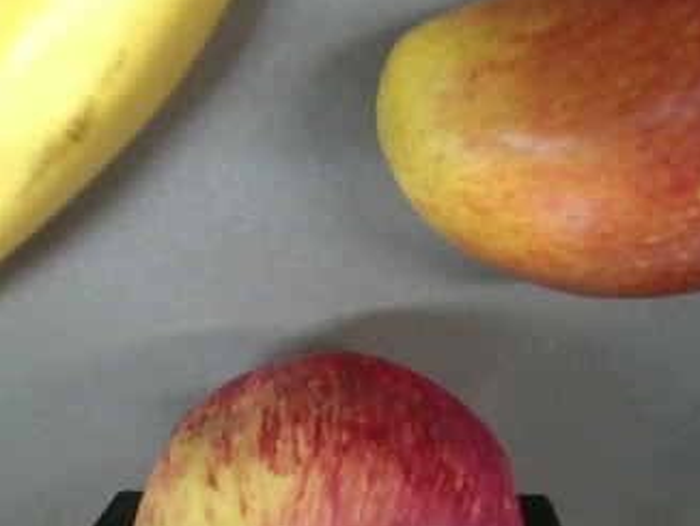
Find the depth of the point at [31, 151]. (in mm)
I'd say 151 mm.
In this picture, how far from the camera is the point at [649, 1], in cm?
Estimated at 12.7 cm.
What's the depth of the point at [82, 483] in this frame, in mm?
Roughly 204 mm.
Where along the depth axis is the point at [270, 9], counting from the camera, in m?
It's roughly 0.179 m from the lens.
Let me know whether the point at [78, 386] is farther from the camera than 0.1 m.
yes
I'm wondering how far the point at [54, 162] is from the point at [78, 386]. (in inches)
Around 2.6 in.
